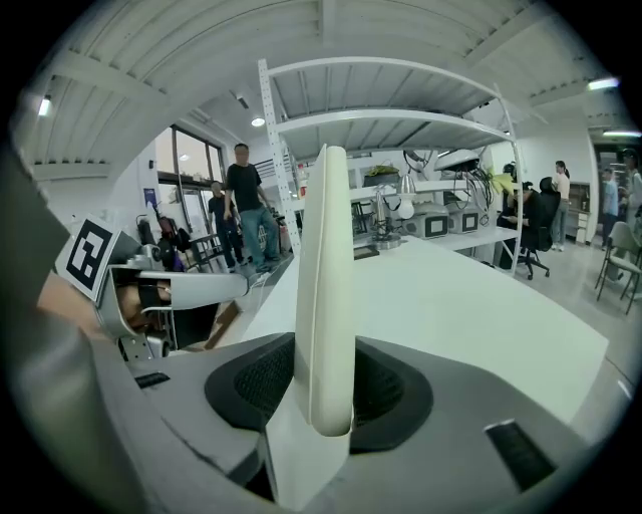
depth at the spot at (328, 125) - 69 cm
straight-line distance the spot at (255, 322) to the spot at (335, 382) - 28 cm
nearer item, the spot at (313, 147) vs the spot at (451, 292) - The spot at (451, 292)
